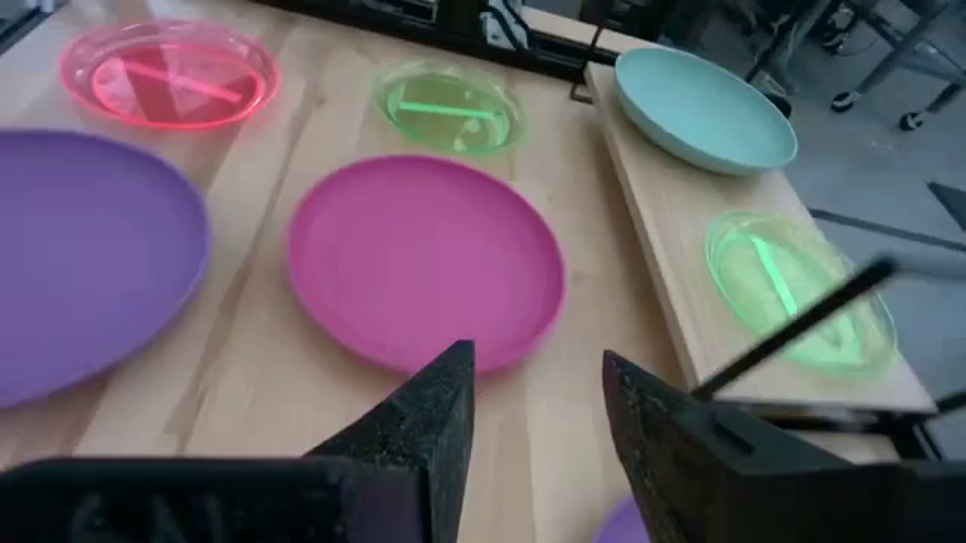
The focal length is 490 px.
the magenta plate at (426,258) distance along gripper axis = 24.2 cm
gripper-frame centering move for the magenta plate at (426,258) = left 5.4 cm; down 5.8 cm
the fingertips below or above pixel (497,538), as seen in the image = above
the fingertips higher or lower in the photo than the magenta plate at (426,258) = lower
